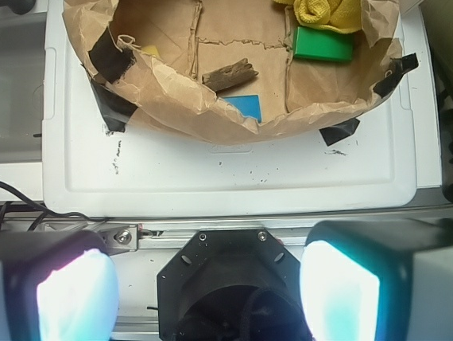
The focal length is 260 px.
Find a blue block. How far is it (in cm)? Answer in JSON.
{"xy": [247, 103], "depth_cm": 27.6}
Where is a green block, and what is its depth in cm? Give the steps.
Position in the image: (323, 45)
Edges: (294, 41), (352, 47)
Apparent span = sqrt((352 - 294)^2 + (47 - 41)^2) = 58 px
Physical span ≈ 6.2 cm
Distance = focal length * physical span / apparent span = 260 * 6.2 / 58 = 27.8 cm
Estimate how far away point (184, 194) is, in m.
0.279
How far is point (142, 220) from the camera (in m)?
0.281
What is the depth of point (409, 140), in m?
0.276
